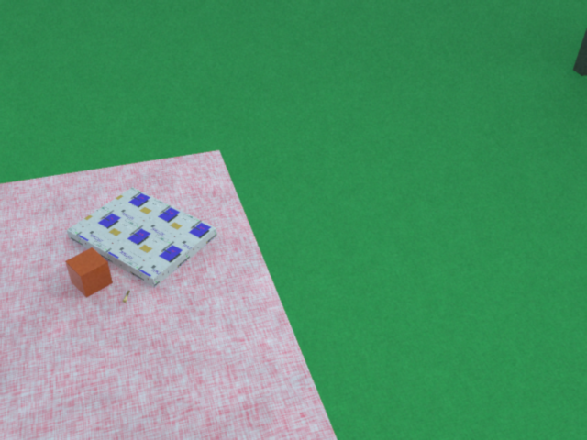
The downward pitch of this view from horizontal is 39°.
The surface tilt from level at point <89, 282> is 90°.
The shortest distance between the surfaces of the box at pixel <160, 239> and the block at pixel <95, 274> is 0.9 inches.
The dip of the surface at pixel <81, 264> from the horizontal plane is 0°.
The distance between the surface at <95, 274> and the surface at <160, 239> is 5.2 inches.
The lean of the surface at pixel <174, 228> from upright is 90°.
